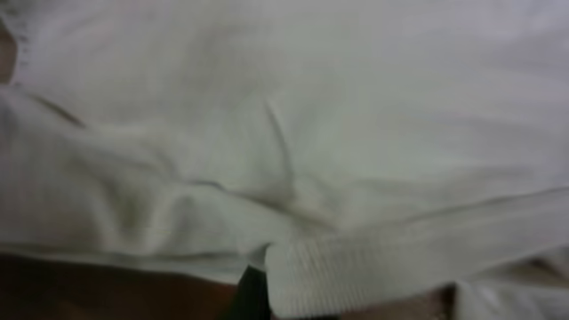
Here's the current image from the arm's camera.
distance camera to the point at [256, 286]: 7 centimeters
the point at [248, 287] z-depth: 7 centimeters
